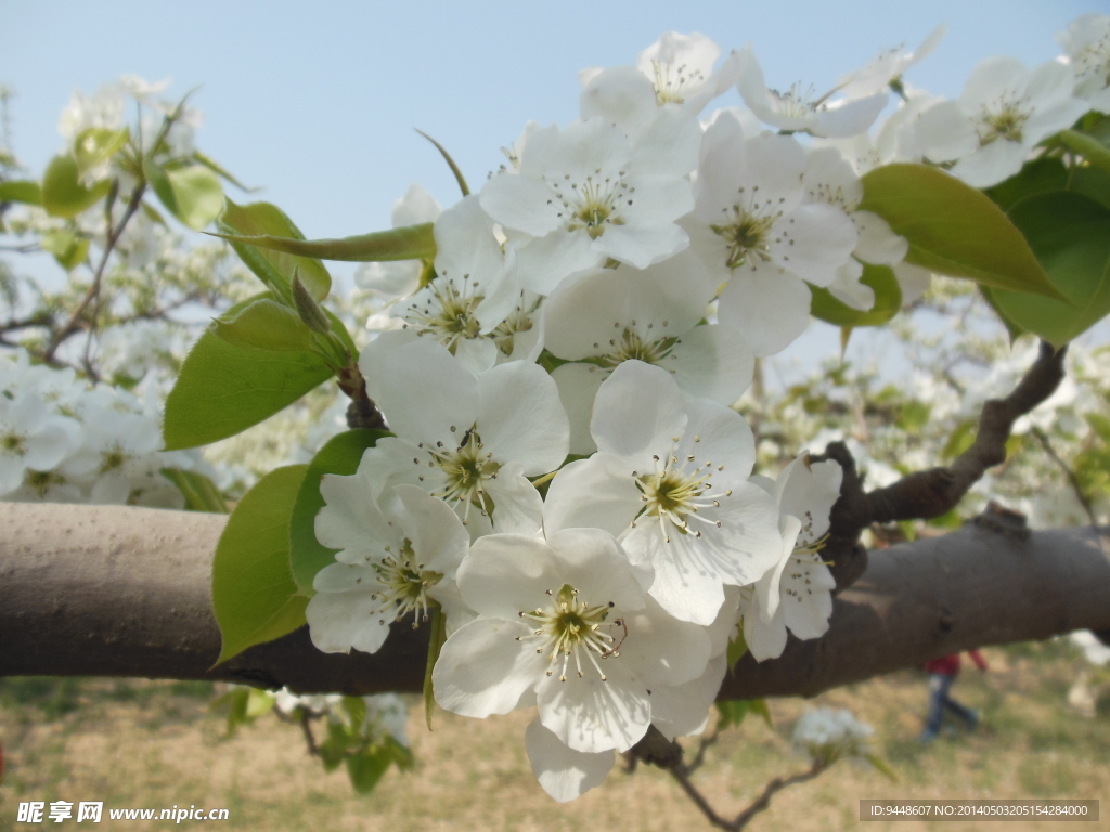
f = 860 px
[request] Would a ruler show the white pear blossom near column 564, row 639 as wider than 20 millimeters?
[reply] yes
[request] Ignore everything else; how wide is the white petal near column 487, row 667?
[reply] 13 millimeters wide.
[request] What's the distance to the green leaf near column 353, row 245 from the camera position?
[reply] The camera is 121 millimeters from the green leaf near column 353, row 245.
